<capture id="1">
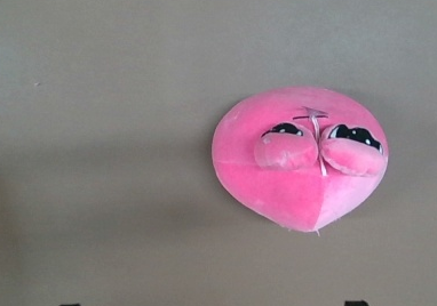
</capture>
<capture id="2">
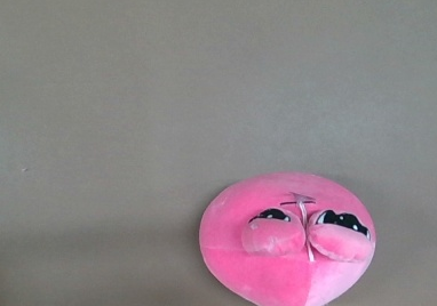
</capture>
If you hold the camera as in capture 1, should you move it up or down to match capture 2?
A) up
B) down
A)
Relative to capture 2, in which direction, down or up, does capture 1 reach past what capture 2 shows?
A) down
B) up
A)
